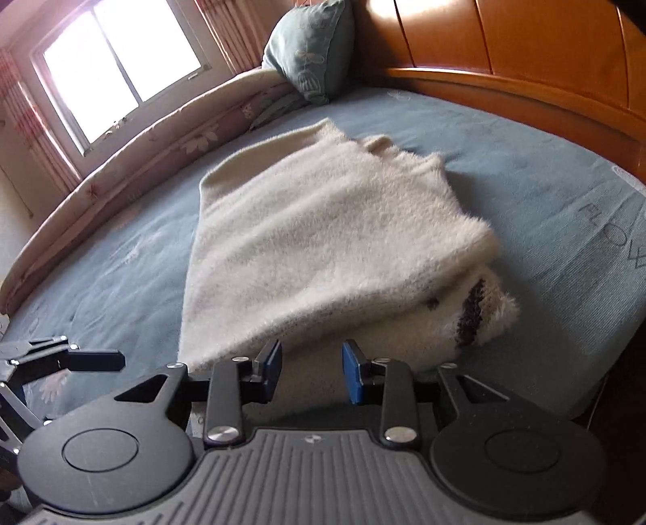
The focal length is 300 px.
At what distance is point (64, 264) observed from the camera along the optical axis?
2.986ft

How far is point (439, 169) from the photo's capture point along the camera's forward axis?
271 millimetres

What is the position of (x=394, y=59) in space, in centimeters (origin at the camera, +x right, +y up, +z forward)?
(20.6, 55.0, 59.1)

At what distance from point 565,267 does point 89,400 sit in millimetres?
508

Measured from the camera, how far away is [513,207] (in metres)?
0.225

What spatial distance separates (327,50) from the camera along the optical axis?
68.6 centimetres

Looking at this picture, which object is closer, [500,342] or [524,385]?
[524,385]

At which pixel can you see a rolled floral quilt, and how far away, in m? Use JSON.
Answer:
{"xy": [170, 137], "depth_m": 0.918}

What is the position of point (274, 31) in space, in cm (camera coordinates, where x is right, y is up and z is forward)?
(-15.4, 100.6, 91.8)

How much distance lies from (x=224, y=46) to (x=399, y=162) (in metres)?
2.310

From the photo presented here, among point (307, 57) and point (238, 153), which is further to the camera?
point (307, 57)

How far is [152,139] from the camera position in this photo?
0.895 metres

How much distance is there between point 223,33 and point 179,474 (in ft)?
8.534

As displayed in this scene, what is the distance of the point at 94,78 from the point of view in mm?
1701

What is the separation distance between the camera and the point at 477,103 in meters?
0.410

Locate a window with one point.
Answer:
(116, 68)

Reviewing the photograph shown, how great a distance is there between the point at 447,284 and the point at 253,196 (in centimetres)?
26.4

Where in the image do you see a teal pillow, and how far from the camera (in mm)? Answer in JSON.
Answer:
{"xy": [310, 53], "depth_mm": 709}

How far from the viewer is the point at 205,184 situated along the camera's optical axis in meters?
0.504

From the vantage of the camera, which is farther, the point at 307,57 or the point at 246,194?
the point at 307,57
